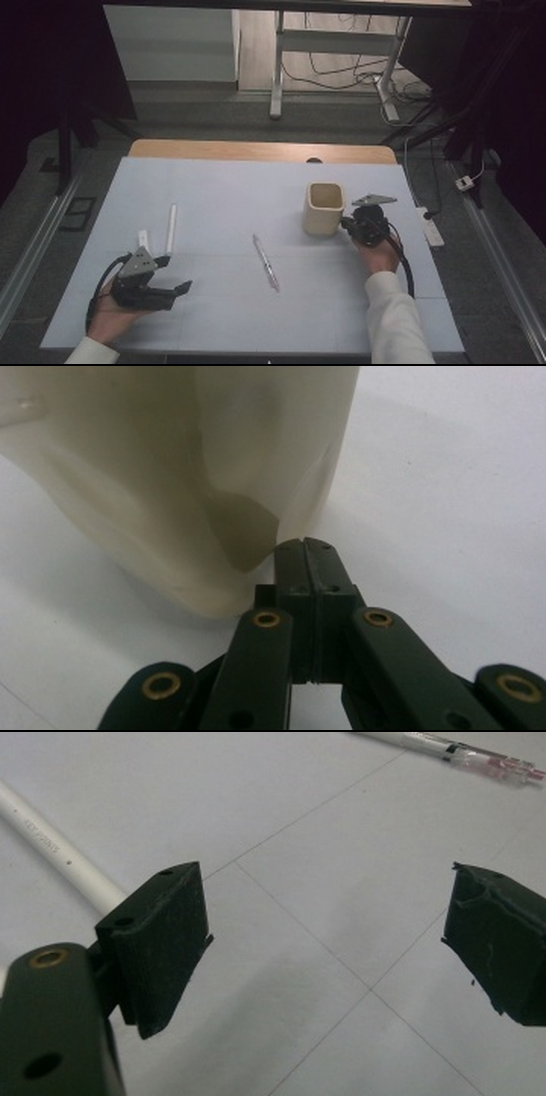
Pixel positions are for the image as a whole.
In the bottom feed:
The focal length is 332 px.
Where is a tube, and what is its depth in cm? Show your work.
Pixel: (49, 847)
Opposite edges: (37, 850), (56, 830)
Apparent size = √((56 - 37)² + (850 - 830)²) = 28 px
True size ≈ 1.3 cm
Distance from the camera = focal length · true size / apparent size = 332 · 1.3 / 28 = 15.4 cm
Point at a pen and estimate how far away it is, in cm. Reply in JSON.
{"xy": [472, 755], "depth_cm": 22.4}
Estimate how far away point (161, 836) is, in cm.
17.5
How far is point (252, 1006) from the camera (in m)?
0.133
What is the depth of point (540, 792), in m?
0.216
